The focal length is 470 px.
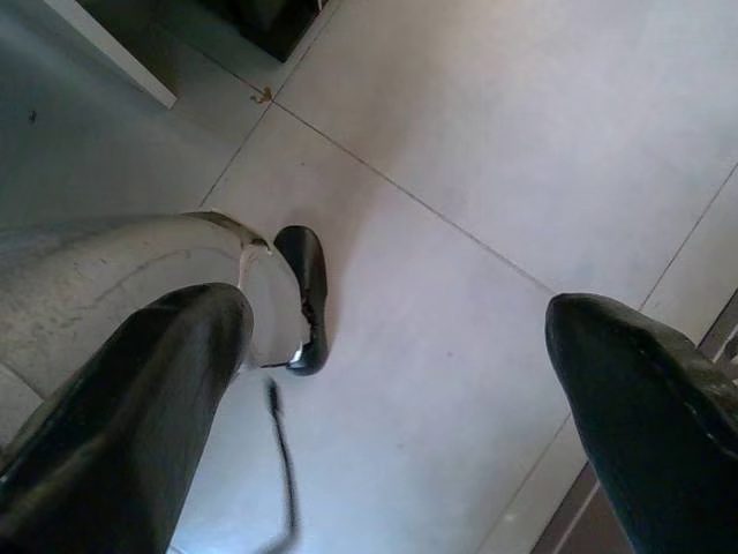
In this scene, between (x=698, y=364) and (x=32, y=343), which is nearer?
(x=698, y=364)

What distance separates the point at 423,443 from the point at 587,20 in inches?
24.30

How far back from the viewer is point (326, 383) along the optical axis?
24.68 inches

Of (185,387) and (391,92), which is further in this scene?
(391,92)

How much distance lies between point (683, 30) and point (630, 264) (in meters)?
0.327

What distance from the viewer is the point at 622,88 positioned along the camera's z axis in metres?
0.625

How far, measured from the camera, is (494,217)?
62.5cm

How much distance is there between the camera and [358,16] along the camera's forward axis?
610 millimetres

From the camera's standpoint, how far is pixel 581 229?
0.623 m

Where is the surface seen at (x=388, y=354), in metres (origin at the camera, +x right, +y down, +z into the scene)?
(0.033, 0.110, 0.625)

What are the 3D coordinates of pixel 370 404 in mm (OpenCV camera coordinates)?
(10, 178, 628)

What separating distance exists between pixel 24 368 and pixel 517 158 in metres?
0.608

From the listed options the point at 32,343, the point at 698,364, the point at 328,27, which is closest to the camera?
the point at 698,364

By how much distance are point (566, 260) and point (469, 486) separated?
1.110 feet

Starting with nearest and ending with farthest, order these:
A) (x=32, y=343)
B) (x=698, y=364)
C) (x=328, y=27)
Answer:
(x=698, y=364) < (x=32, y=343) < (x=328, y=27)

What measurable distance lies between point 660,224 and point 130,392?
728mm

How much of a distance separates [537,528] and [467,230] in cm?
42.7

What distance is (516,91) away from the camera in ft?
2.033

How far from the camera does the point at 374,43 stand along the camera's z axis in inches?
24.09

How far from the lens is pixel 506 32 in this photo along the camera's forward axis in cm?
61.5

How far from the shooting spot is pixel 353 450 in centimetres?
63.3

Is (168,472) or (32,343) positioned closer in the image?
(168,472)

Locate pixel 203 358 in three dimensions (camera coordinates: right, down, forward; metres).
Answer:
(-0.028, 0.015, 0.082)
